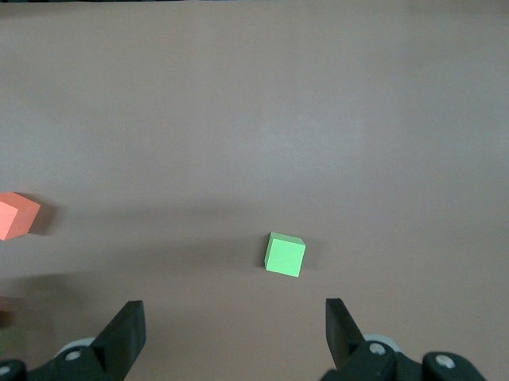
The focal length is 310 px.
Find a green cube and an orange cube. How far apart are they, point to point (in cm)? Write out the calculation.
Green cube: pixel (285, 255), depth ≈ 54.9 cm
Orange cube: pixel (16, 216), depth ≈ 53.1 cm
Offset across the image ≈ 47.5 cm
Depth offset = 54.9 − 53.1 = 1.8 cm
Distance = √(offset across the image² + depth offset²) = √(47.5² + 1.8²) = 47.5 cm
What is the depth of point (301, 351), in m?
0.63
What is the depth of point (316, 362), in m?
0.63
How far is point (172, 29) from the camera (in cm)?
57.6
